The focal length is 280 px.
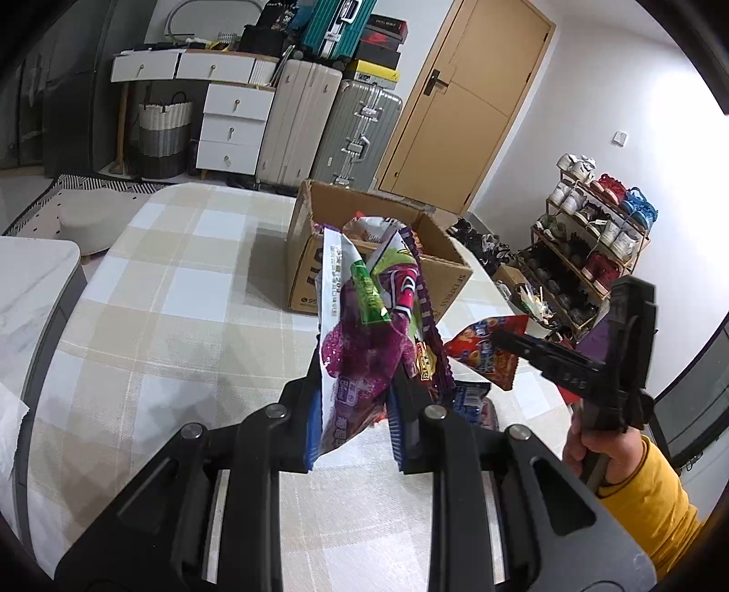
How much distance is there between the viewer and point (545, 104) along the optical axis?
158.2cm

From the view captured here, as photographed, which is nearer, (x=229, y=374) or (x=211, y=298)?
(x=229, y=374)

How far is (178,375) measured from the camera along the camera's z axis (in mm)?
203

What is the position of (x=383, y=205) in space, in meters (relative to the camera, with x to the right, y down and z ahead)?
(0.038, -0.119, 0.399)

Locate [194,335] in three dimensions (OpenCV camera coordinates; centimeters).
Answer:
(-16.0, 4.9, 24.0)

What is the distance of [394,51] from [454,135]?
3.129 ft

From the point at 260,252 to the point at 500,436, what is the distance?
1.184 ft

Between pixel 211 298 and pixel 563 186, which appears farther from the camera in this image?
pixel 563 186

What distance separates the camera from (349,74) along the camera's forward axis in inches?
46.59

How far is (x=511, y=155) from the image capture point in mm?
1983

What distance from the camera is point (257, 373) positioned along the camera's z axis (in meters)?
0.240

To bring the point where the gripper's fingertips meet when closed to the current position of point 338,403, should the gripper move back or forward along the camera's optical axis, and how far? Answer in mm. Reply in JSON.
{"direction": "back", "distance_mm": 35}

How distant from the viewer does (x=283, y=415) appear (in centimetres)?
7.4

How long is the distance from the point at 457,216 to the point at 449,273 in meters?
2.320

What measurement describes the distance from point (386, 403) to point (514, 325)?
0.691ft

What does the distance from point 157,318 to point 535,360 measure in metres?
0.359

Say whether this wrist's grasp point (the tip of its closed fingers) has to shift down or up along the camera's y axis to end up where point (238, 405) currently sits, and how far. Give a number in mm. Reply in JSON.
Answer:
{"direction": "down", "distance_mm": 67}

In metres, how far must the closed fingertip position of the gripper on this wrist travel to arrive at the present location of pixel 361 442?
0.140

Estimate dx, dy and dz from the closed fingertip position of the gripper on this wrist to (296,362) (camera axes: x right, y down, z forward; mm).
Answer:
(-59, 41, 134)

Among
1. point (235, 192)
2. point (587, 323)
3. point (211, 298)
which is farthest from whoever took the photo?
point (587, 323)

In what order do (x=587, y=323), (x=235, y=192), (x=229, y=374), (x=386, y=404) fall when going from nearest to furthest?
1. (x=386, y=404)
2. (x=229, y=374)
3. (x=235, y=192)
4. (x=587, y=323)

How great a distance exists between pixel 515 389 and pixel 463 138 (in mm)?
2174

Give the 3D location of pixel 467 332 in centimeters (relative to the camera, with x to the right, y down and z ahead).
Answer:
(11.6, 4.8, 27.6)

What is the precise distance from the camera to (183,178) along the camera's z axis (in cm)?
127.6

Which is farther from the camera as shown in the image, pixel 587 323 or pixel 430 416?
pixel 587 323

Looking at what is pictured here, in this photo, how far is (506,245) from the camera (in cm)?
199.7

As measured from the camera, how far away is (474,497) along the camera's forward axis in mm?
44
